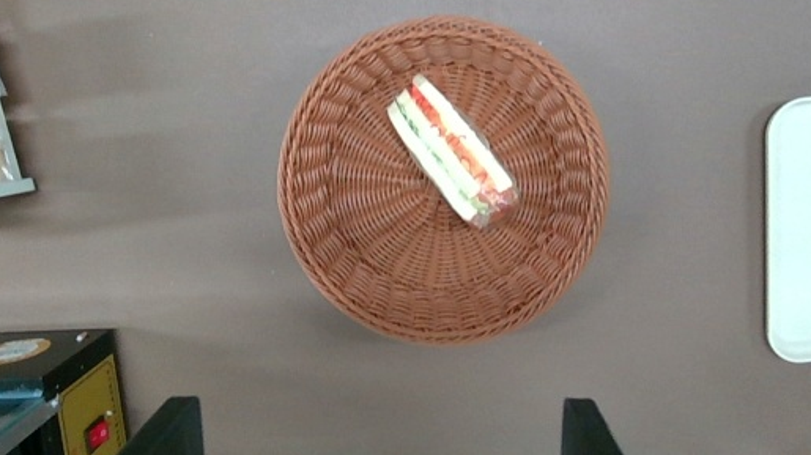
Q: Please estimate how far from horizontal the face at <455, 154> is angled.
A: around 40 deg
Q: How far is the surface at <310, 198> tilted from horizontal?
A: around 60 deg
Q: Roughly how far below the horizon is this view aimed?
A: around 78 deg
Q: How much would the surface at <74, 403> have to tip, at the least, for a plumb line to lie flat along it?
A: around 3 deg
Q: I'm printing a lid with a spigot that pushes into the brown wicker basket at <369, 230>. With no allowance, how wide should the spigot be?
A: around 10.8 inches
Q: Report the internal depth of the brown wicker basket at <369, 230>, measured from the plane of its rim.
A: around 1.8 inches
